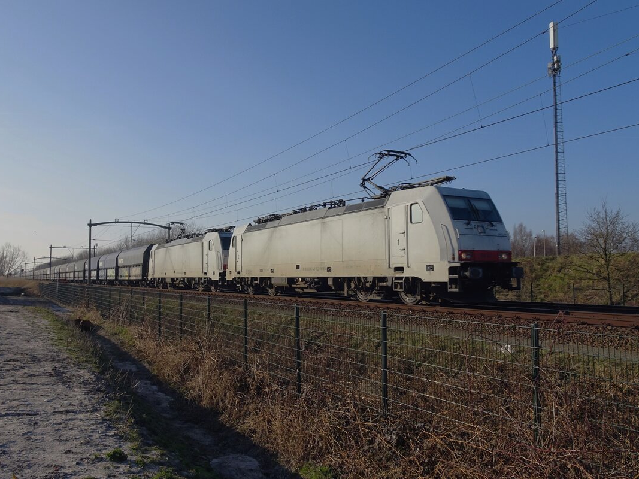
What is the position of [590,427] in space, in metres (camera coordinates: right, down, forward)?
(2.21, 1.54, 3.87)

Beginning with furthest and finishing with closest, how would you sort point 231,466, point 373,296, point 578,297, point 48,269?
1. point 48,269
2. point 578,297
3. point 373,296
4. point 231,466

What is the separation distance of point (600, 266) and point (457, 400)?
2015 centimetres

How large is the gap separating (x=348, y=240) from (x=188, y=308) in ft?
19.5

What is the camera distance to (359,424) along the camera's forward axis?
5.37 metres

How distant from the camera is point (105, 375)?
27.9 feet

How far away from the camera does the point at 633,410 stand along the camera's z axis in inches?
173

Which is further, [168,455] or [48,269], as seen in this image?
[48,269]

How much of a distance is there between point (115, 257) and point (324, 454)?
45.6m

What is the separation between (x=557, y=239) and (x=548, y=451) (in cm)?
2668

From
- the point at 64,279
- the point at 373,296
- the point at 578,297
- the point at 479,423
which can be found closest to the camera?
the point at 479,423

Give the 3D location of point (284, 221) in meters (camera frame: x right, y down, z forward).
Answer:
(-1.45, -0.75, 19.69)

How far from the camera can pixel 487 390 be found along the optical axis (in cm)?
495

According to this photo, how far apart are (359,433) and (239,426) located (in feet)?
7.71

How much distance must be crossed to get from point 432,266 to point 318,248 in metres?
5.68

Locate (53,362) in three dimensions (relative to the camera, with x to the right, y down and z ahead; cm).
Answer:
(-519, 240, 938)

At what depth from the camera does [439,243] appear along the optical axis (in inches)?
475

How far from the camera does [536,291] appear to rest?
79.5 ft

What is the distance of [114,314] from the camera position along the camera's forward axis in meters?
17.2

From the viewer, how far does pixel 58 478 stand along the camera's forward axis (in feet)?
13.5

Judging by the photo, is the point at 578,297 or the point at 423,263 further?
the point at 578,297

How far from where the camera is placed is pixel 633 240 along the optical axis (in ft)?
76.8
